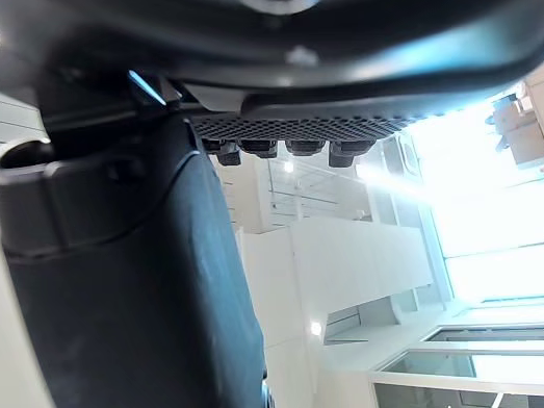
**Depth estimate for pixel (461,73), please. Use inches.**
2.1 inches

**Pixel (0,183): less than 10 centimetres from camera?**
yes

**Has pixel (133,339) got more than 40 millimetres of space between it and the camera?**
yes

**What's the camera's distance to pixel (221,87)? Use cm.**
5.6 centimetres

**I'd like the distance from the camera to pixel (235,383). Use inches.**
2.6 inches

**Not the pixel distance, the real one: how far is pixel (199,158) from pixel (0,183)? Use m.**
0.033 metres

